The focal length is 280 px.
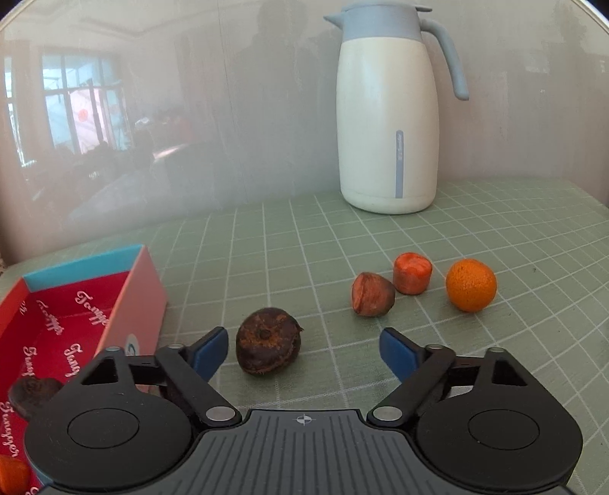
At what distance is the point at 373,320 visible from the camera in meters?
0.19

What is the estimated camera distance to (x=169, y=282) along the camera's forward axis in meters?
0.26

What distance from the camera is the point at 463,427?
51 mm

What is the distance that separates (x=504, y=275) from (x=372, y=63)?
0.25m

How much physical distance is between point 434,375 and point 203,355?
87 mm

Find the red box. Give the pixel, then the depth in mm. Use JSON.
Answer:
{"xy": [137, 301], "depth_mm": 168}

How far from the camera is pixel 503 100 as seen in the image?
36.9 centimetres

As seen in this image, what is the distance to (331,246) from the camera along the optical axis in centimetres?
28.3

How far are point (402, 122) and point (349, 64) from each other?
3.51 inches

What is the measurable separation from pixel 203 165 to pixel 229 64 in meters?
0.16

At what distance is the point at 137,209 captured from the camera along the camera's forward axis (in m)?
0.41

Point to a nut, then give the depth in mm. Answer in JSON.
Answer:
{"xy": [371, 294], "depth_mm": 181}

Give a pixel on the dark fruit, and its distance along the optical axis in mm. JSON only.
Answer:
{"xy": [267, 341], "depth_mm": 159}

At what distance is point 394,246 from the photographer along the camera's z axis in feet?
0.89

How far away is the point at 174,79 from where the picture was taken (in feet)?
1.04

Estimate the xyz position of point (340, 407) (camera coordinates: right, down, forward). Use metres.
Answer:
(0.020, 0.079, 0.142)

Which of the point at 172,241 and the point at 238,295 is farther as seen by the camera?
the point at 172,241

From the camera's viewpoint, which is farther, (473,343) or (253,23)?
(253,23)

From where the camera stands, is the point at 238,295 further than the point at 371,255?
No

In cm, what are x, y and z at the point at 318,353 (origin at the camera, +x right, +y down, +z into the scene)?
(0.8, 5.8, 17.6)
